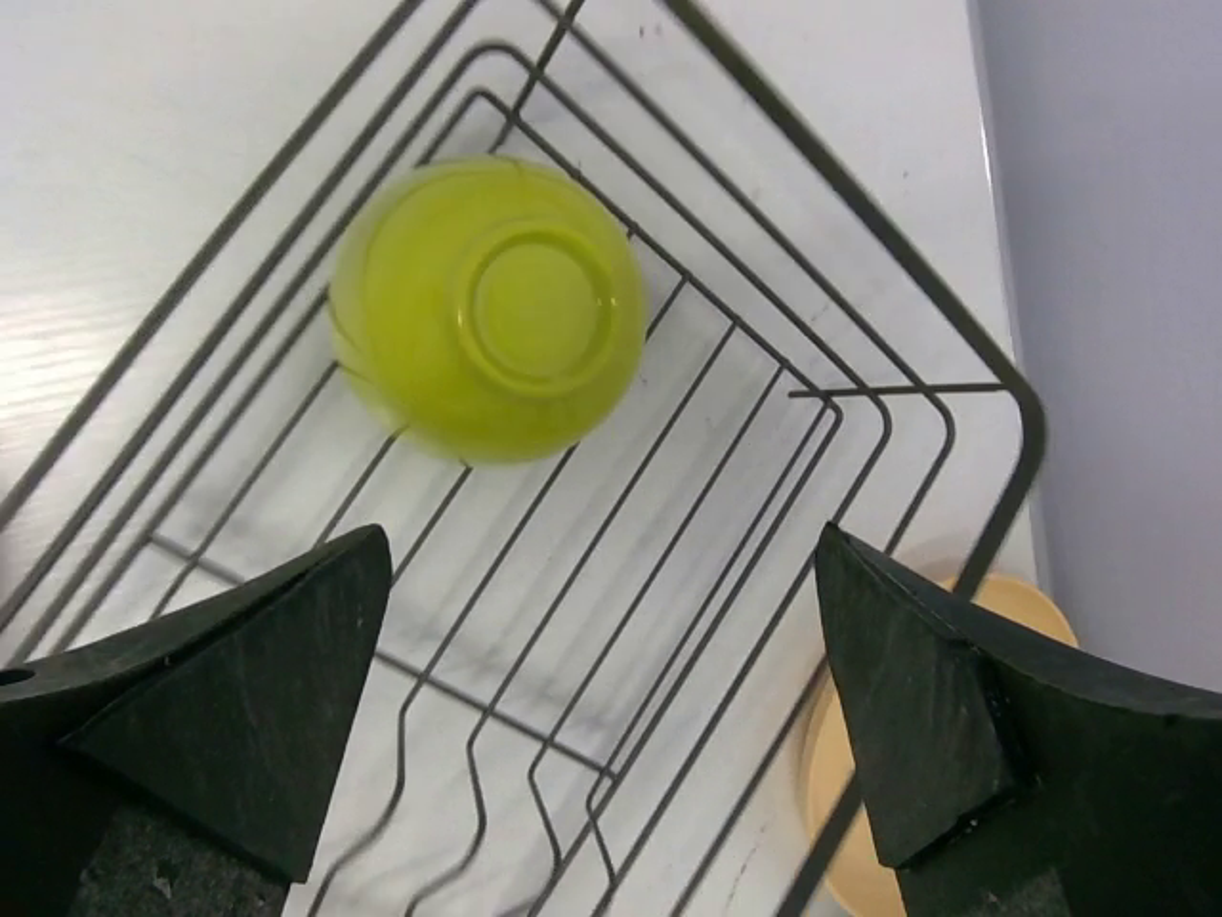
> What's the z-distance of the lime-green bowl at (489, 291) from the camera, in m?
0.219 meters.
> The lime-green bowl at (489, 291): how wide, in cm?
10.3 centimeters.
